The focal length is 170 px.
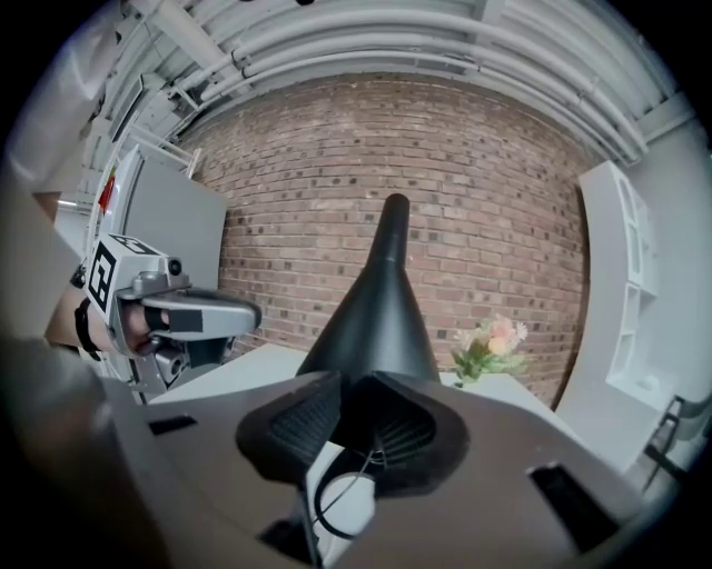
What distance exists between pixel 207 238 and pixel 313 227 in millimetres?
545

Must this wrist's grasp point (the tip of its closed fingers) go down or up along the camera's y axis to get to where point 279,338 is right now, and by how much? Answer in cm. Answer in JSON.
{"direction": "down", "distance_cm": 21.4}

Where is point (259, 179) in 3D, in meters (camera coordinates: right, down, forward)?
(-0.548, -0.593, 0.772)

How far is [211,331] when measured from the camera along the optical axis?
0.359 ft

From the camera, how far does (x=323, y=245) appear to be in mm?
731

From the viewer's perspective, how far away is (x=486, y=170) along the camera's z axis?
2.008ft

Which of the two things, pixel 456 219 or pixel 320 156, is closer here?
pixel 456 219

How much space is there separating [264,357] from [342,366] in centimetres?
70.4

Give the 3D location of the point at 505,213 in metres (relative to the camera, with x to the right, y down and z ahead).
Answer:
(0.703, -0.340, 0.610)

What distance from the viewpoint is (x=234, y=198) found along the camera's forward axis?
2.628ft

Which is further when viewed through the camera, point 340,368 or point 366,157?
point 366,157

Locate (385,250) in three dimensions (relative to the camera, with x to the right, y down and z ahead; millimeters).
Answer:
(28, -35, 166)

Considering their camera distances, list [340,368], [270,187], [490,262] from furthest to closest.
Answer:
[270,187], [490,262], [340,368]

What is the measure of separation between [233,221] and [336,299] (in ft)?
2.492

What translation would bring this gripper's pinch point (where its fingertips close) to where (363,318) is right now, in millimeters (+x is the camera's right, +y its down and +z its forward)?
(11, -27, 24)

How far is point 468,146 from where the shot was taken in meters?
0.617

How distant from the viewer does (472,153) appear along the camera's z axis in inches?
24.31

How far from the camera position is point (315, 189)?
728 millimetres

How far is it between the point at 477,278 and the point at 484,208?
0.330 m

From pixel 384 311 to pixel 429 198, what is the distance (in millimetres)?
728

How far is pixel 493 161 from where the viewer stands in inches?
23.71

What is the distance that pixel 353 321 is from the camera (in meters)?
0.131

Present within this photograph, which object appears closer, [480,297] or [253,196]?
[480,297]

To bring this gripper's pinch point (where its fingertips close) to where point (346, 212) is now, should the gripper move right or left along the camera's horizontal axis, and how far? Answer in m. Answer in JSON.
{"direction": "left", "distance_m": 0.043}

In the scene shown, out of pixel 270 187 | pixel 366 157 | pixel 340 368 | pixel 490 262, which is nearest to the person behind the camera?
pixel 340 368

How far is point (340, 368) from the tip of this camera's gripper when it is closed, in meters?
0.013

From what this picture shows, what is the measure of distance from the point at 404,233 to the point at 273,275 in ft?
2.456
